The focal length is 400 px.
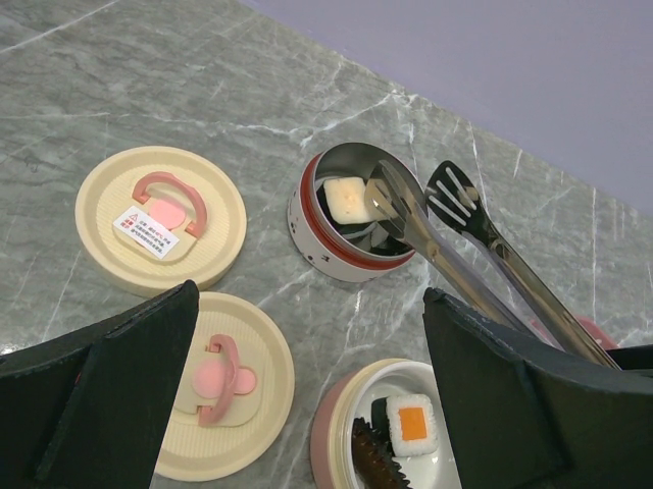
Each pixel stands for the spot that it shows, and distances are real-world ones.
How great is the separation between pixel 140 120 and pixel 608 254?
23.47 inches

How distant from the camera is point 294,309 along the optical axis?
31.8 cm

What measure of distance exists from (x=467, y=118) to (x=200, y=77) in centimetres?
34.8

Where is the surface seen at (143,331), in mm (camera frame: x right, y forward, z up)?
(-49, 107, -23)

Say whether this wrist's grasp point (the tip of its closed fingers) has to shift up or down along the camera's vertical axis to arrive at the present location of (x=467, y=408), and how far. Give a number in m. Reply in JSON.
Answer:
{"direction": "down", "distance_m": 0.024}

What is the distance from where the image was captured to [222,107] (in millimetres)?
369

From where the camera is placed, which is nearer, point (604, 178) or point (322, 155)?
point (322, 155)

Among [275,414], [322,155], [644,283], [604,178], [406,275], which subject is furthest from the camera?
[604,178]

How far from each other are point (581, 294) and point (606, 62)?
0.271 m

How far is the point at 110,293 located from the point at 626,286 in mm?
612

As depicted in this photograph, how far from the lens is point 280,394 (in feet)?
0.885

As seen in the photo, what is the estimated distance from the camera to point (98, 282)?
0.266 m

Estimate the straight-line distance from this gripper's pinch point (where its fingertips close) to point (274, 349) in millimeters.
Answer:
146

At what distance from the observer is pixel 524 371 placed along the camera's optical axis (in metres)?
0.074

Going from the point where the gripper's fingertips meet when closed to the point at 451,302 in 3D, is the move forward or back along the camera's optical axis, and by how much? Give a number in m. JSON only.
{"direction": "back", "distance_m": 0.027}

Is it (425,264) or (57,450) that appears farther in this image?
(425,264)

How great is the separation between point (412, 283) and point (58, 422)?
33.2 centimetres

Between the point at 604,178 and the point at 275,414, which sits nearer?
the point at 275,414

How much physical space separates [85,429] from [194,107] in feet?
1.068

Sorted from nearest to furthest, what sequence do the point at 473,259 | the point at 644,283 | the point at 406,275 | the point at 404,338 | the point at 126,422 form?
1. the point at 126,422
2. the point at 404,338
3. the point at 406,275
4. the point at 473,259
5. the point at 644,283

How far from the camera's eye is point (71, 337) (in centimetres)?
9.3

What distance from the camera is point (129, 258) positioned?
268 mm

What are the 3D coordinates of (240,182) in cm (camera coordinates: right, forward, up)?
(-7.3, 34.4, 5.5)

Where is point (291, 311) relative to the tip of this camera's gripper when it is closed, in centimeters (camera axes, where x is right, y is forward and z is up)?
(-2.1, 16.6, -3.3)

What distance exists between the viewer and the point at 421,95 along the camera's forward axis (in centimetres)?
51.1

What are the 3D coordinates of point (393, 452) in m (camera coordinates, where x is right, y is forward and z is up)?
(0.046, 0.268, -0.139)

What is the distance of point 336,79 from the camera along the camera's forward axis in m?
0.452
